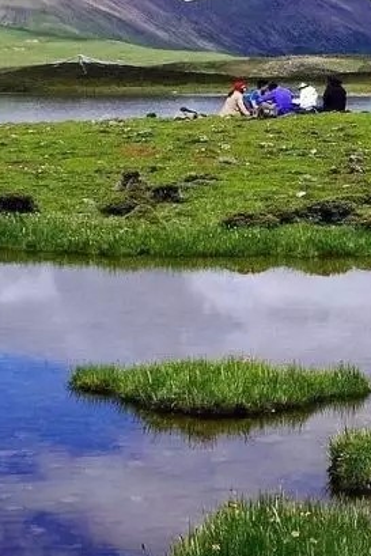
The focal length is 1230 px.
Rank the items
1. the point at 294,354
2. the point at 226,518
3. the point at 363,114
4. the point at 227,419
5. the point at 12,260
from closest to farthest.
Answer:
the point at 226,518
the point at 227,419
the point at 294,354
the point at 12,260
the point at 363,114

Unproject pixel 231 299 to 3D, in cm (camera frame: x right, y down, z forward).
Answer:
(110, 52, 2967)

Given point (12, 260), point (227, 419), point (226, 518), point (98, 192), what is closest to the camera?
point (226, 518)

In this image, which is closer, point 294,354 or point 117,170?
point 294,354

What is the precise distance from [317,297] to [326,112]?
152 feet

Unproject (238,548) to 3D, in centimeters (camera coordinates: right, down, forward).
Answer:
(56, 288, 1332)

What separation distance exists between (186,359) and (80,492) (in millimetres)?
6479

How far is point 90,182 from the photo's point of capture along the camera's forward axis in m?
49.7

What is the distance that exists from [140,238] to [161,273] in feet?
12.3

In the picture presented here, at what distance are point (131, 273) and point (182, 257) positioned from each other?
10.2 ft

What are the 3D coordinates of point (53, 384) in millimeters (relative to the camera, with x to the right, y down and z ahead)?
(-2314, 1855, 21658)

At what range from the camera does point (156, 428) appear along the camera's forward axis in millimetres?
19432

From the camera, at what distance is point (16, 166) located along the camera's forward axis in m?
54.2

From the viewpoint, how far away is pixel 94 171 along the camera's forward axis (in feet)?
173

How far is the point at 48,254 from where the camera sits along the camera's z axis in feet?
120

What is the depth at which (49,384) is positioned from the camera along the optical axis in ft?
71.0

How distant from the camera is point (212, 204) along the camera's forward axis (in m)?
43.5

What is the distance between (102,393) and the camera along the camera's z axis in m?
21.2

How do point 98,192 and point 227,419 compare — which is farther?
point 98,192

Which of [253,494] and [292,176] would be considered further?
[292,176]

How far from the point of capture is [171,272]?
33.8 m

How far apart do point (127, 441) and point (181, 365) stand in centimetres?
309

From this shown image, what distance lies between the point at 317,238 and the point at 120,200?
8.78 metres
